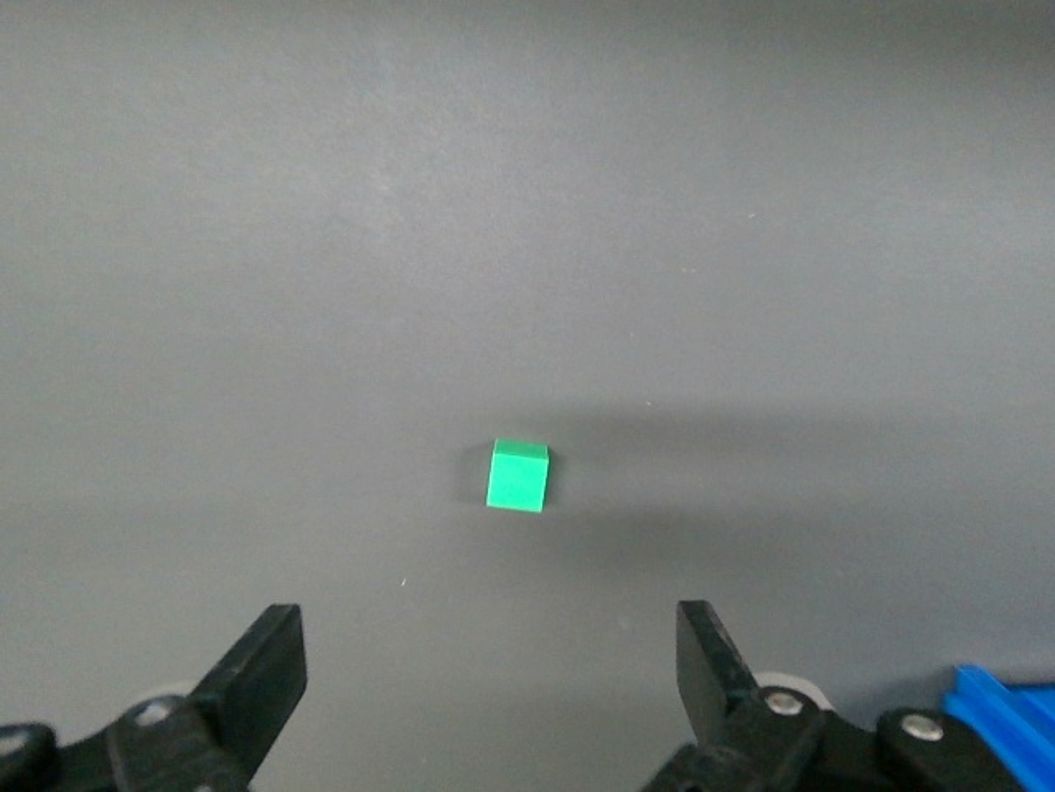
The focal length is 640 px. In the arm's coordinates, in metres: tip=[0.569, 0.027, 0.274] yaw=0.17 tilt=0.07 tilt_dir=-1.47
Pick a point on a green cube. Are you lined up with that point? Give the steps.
Green cube: at (518, 462)
Where the gripper would land: (519, 431)
Error right in the image ≈ 0.000 m
Error up in the image ≈ -0.012 m
Image right, in the arm's axes = (cos(yaw), sin(yaw)) = (cos(0.17), sin(0.17)) = (0.986, 0.169)
Image up, in the arm's axes = (-sin(yaw), cos(yaw)) = (-0.169, 0.986)
Move = error right × image right + error up × image up = 0.000 × (0.986, 0.169) + (-0.012) × (-0.169, 0.986) = (0.002, -0.012) m
New position = tip + move = (0.569, 0.027) + (0.002, -0.012) = (0.571, 0.015) m
Distance to move = √(0.002² + (-0.012)²) = 0.012 m
Lined up (within 0.02 m)? 0.012 < 0.02, so yes
